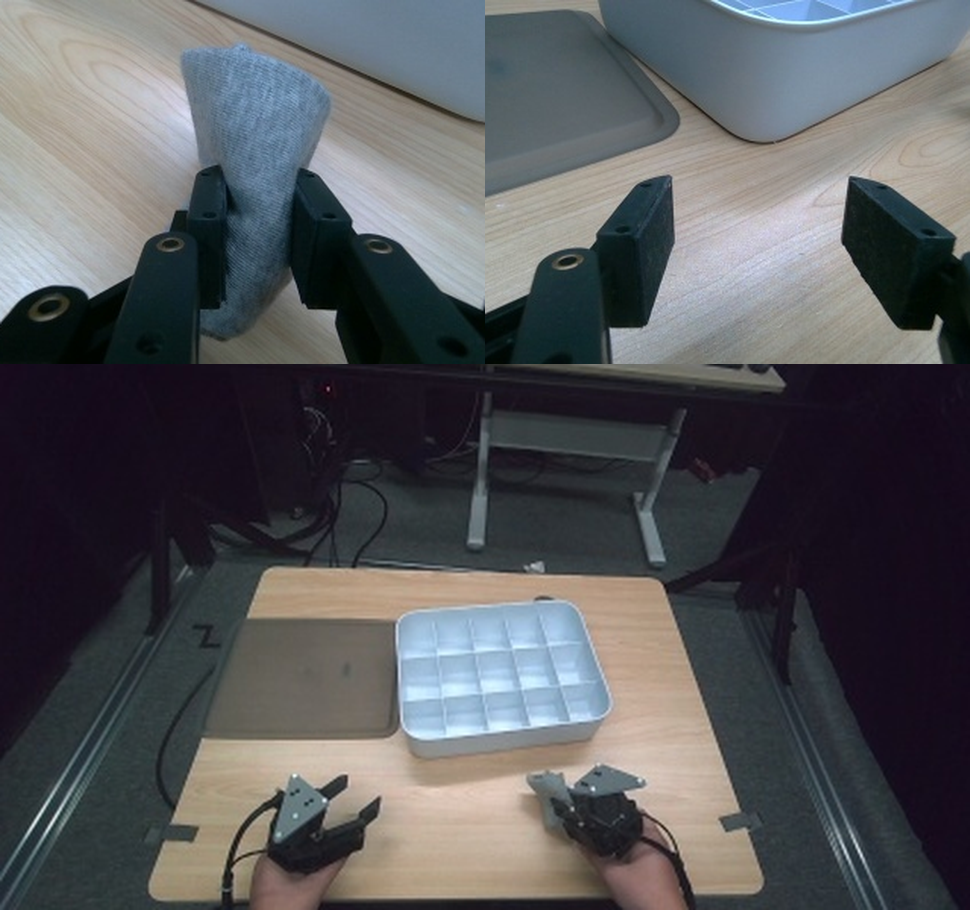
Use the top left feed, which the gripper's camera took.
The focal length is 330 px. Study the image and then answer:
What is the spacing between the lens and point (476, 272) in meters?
0.133

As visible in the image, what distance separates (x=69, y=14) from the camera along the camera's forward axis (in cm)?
16.8

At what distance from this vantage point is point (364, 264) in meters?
0.067

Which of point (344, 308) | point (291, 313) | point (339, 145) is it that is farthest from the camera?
point (339, 145)

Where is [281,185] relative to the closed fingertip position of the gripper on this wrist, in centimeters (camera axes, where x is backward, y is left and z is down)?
(2.2, -0.7, -0.8)

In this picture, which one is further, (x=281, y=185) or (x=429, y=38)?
(x=429, y=38)

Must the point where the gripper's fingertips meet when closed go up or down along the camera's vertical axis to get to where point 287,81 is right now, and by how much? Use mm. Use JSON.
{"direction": "up", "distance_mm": 34}

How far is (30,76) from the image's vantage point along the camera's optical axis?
151 millimetres

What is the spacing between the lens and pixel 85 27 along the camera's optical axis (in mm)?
165

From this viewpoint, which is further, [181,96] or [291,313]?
[181,96]

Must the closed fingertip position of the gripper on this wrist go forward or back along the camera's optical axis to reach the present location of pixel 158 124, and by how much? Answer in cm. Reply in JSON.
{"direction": "forward", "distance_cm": 3.4}

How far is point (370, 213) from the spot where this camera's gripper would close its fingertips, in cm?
5.6

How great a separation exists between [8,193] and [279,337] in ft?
0.392

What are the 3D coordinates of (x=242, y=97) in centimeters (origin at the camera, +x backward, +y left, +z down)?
(-8.4, 0.0, -2.1)

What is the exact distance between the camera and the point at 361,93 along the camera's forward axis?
0.536 ft

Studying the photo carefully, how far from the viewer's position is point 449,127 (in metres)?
0.160

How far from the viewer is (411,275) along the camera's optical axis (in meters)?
0.064

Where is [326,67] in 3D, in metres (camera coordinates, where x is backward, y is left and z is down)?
(-0.168, -0.042, -0.058)

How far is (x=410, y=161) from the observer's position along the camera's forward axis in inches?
5.93

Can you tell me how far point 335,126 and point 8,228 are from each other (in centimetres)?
14.4

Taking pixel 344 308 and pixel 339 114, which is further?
pixel 339 114

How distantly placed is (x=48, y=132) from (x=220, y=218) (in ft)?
0.350

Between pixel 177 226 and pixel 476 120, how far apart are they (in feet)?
0.490

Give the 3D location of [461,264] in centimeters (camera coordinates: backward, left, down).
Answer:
(-13.3, -8.6, 3.3)

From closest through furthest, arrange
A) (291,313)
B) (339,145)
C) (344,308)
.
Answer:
(344,308), (291,313), (339,145)

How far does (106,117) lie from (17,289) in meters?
0.077

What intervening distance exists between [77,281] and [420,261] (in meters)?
0.131
